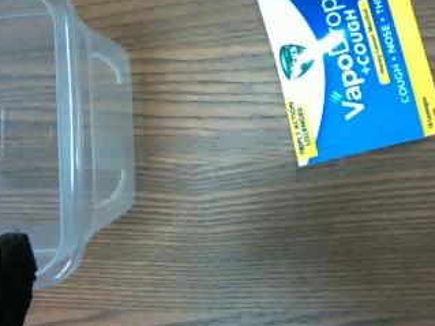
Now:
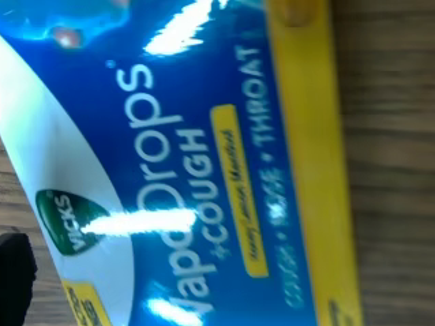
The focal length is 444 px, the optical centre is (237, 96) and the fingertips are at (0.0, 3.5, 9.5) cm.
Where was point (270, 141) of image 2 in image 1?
[383, 12]
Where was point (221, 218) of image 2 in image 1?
[365, 51]
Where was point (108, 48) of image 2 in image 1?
out of view
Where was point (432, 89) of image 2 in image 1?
out of view
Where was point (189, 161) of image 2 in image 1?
[349, 24]
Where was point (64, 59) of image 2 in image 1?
out of view
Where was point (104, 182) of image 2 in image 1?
[312, 38]
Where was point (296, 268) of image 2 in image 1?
[403, 76]
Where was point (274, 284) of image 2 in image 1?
[393, 87]
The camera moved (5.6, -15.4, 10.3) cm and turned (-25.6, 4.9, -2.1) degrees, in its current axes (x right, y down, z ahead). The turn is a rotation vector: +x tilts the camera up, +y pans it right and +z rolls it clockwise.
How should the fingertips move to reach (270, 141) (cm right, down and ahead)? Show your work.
Match in image 1: (383, 12)
Lens distortion: small
With the camera's turn undone = (383, 12) rotated by (25.6, -4.9, 2.1) degrees = (375, -218)
Parallax in y = -218 − 141 = -359 px
Pixels from centre = -218 − 96 = -314 px
Depth = (focal length × move down − pixels from centre × move ahead) ÷ parallax = (444 × (-15.4) − (-314) × 10.3) ÷ (-359) = (-6837.6 − (-3234.2)) ÷ (-359) = -3603.4 ÷ (-359) = 10.0 cm
Right of the camera = (x − centre x) × depth ÷ focal length = (270 − 237) × 10.0 ÷ 444 = 0.7 cm
Down from the camera = (y − centre y) × depth ÷ focal length = (141 − 96) × 10.0 ÷ 444 = 1.0 cm
From the fingertips = (right, down, depth) − fingertips = (0.7, 1.0, 10.0) − (0.0, 3.5, 9.5) = (0.7, -2.5, 0.5) cm
Would the fingertips close on that exact spot? no
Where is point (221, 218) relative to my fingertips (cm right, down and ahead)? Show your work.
Match in image 1: (365, 51)
Lens distortion: small
With the camera's turn undone = (365, 51) rotated by (25.6, -4.9, 2.1) degrees = (347, -166)
Parallax in y = -166 − 218 = -384 px
Pixels from centre = -166 − 96 = -262 px
Depth = (focal length × move down − pixels from centre × move ahead) ÷ parallax = (444 × (-15.4) − (-262) × 10.3) ÷ (-384) = (-6837.6 − (-2698.6)) ÷ (-384) = -4139 ÷ (-384) = 10.8 cm
Right of the camera = (x − centre x) × depth ÷ focal length = (221 − 237) × 10.8 ÷ 444 = -0.4 cm
Down from the camera = (y − centre y) × depth ÷ focal length = (218 − 96) × 10.8 ÷ 444 = 3.0 cm
From the fingertips = (right, down, depth) − fingertips = (-0.4, 3.0, 10.8) − (0.0, 3.5, 9.5) = (-0.4, -0.5, 1.3) cm
Would the fingertips close on that exact spot? maybe
